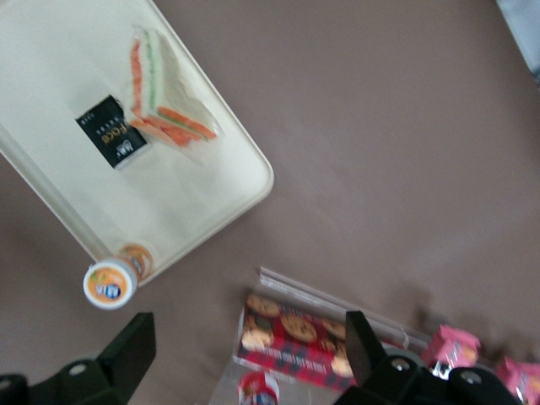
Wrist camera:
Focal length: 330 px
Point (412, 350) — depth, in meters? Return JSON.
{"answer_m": 0.480}

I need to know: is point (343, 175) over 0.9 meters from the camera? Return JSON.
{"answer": false}

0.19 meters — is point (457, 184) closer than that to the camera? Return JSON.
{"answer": false}

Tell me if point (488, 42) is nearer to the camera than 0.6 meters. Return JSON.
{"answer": true}

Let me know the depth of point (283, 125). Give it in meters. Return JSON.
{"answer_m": 0.431}

